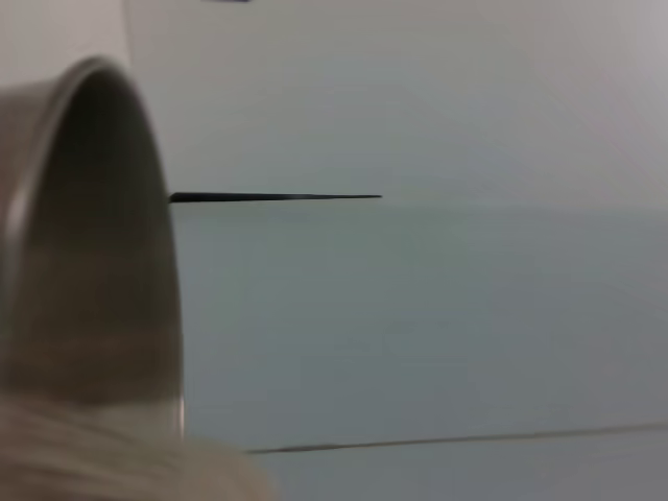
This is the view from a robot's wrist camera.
In this picture, how far from the camera is the spot at (579,454)?

56.4 centimetres

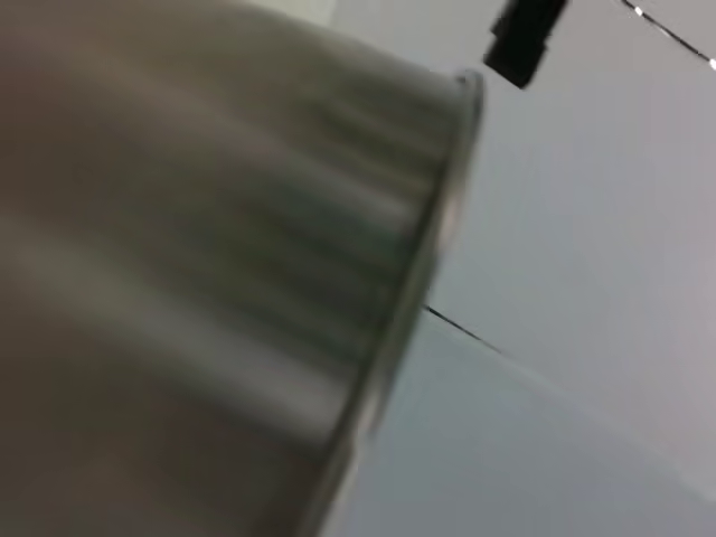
In this picture, how far from the camera is the spot at (559,246)?

84.0 centimetres

